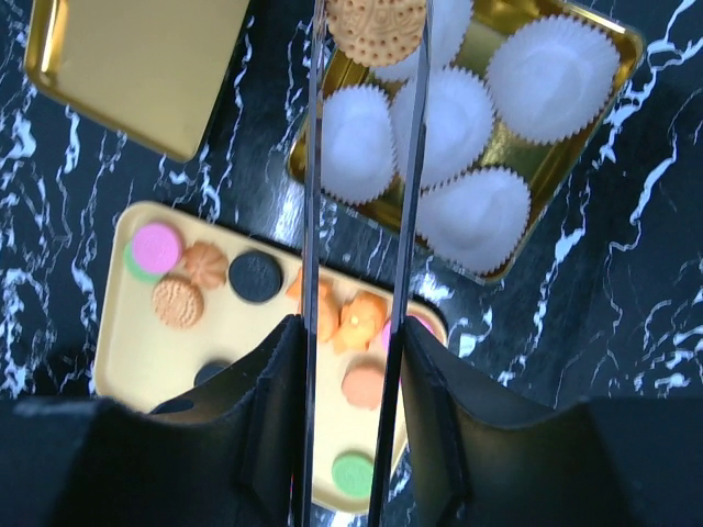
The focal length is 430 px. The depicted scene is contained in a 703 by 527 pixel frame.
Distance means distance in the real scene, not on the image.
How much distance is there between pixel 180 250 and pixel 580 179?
1.068ft

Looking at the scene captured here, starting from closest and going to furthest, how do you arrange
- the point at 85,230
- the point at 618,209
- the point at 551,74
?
the point at 551,74 < the point at 618,209 < the point at 85,230

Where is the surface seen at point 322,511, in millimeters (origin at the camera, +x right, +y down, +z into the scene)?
(-33, 241, 424)

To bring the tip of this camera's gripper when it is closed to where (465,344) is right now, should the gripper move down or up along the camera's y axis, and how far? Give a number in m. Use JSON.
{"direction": "down", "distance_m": 0.043}

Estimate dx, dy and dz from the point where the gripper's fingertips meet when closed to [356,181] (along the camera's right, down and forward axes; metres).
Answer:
(0.002, -0.082, 0.163)

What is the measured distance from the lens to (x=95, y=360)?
1.436 feet

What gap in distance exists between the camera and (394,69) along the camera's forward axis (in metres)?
0.29

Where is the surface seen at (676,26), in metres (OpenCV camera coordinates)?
(0.209, -0.157, 0.278)

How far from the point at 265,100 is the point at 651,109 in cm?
28.0

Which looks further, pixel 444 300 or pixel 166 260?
pixel 166 260

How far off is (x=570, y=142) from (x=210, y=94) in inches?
10.73

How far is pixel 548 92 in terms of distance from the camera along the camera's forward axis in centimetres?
27.5

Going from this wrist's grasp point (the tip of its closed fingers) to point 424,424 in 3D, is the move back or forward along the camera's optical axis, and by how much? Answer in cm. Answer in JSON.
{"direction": "back", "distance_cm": 5.7}

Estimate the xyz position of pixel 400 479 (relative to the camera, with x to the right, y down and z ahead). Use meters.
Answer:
(0.041, 0.196, 0.398)

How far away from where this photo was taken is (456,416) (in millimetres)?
69

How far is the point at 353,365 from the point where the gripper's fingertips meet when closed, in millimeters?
236

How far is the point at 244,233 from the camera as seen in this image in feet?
1.22

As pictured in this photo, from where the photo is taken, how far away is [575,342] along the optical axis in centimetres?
33.7

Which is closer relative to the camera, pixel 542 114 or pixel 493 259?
pixel 542 114

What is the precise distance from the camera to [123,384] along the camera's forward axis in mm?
433

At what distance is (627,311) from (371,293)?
19.6 centimetres

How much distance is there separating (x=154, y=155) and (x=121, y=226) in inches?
2.77

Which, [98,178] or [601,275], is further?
[98,178]

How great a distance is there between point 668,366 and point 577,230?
0.422ft

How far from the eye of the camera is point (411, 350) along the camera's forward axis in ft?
0.37

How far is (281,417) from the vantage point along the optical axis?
9.8 centimetres

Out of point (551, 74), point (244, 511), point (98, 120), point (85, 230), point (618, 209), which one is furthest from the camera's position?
point (85, 230)
